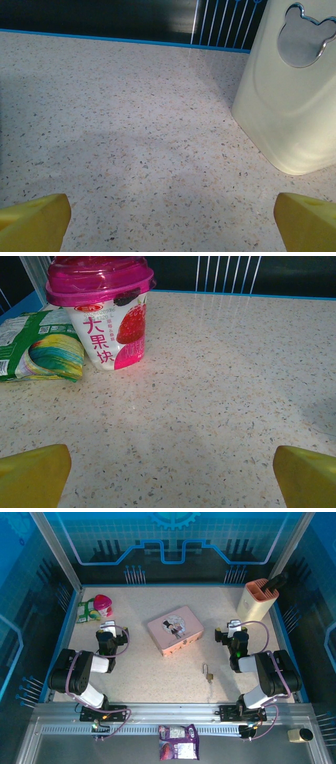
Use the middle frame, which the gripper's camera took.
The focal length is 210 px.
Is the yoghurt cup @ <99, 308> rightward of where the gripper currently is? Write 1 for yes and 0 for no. 0
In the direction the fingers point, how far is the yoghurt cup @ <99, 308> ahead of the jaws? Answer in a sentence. Along where the gripper points, the separation between its tips and the yoghurt cup @ <99, 308> is 11.8 centimeters.
